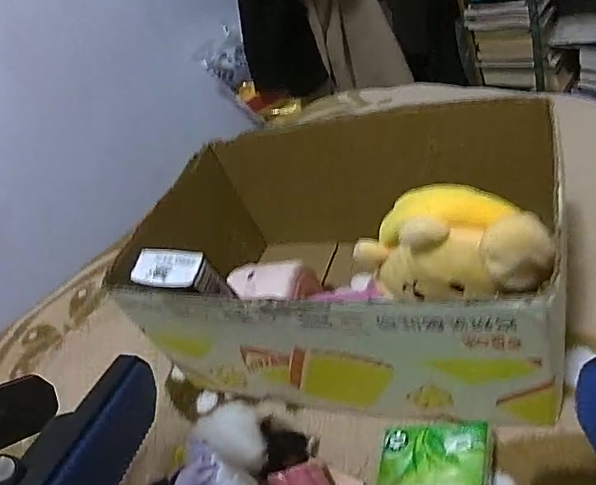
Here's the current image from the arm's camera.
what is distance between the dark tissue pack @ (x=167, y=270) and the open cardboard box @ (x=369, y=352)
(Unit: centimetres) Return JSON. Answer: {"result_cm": 10.8}
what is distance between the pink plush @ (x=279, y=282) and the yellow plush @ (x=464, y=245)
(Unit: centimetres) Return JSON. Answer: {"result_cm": 14.4}
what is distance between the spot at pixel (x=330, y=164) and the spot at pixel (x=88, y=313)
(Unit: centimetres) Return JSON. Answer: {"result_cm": 31.4}
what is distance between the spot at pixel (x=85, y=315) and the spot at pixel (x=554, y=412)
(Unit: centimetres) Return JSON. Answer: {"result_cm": 44.5}
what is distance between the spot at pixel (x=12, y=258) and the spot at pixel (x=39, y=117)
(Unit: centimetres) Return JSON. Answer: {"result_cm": 36.0}
